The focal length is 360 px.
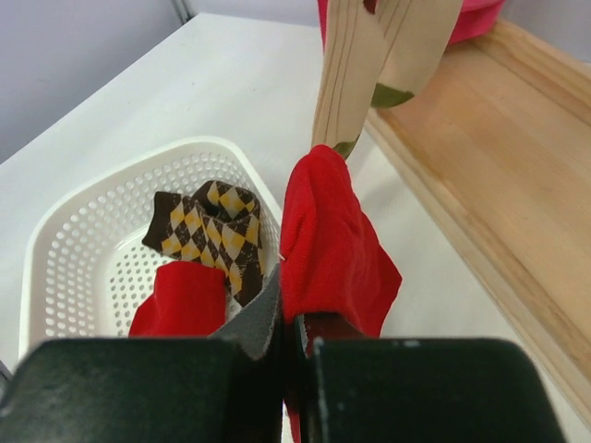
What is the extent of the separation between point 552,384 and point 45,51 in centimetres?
89.7

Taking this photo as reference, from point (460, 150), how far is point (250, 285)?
0.294 metres

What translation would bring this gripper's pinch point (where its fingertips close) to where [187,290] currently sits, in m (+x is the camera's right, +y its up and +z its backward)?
(-0.096, -0.042, -0.185)

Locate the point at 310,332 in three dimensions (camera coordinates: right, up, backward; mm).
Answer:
(4, -24, -79)

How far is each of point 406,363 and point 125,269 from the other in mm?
445

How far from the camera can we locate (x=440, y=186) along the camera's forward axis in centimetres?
34.8

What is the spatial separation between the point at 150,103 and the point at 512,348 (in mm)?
701

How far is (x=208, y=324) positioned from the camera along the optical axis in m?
0.325

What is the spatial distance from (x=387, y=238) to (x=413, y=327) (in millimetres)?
98

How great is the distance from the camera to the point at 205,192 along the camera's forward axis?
0.397m

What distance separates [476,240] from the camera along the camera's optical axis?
31.3cm

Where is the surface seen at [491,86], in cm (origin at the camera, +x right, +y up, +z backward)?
(26.8, 18.5, -48.5)

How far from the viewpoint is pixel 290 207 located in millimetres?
116

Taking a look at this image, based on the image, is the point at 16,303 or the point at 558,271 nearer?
the point at 558,271

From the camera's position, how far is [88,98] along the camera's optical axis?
2.507ft

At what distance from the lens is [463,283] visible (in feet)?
1.116

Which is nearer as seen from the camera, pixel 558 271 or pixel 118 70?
pixel 558 271

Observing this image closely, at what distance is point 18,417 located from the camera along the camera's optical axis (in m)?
0.030

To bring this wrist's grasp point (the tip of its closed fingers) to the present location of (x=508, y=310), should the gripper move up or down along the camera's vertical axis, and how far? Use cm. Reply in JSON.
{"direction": "down", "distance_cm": 5.4}

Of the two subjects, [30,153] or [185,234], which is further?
[30,153]

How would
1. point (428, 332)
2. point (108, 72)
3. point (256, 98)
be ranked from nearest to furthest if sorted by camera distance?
point (428, 332), point (256, 98), point (108, 72)

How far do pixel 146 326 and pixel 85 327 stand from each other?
6.7 cm

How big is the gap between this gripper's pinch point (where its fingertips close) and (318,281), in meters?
0.049

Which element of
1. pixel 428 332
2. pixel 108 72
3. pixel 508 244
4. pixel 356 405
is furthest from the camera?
pixel 108 72

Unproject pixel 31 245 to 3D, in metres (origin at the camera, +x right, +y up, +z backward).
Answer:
(-0.262, -0.024, -0.357)

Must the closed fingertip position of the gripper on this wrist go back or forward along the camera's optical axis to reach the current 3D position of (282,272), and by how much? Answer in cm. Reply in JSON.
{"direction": "back", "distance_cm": 4.5}

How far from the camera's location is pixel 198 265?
1.176ft
